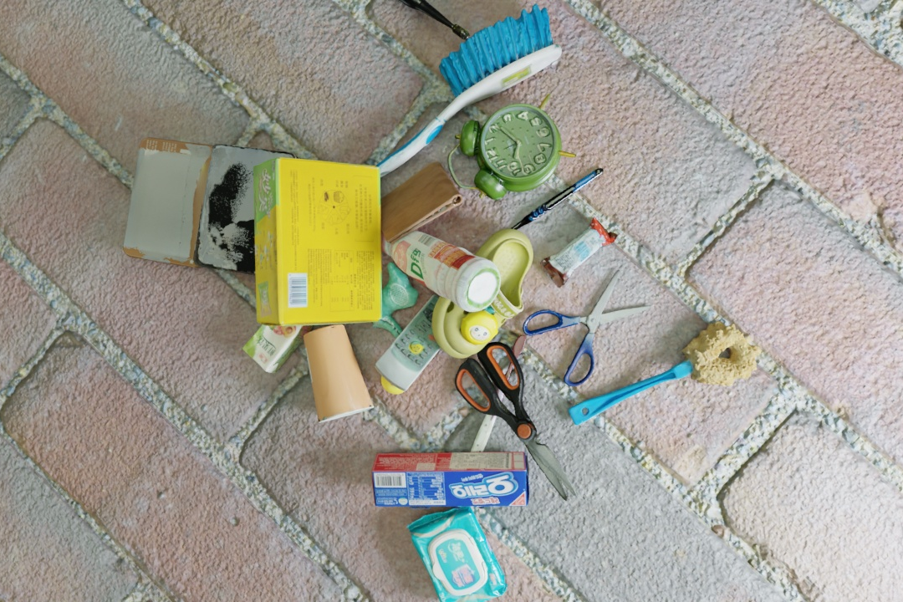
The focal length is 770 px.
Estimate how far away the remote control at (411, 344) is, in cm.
103.9
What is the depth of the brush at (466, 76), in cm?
103.9
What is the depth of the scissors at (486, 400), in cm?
101.2
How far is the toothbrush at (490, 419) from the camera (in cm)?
104.7
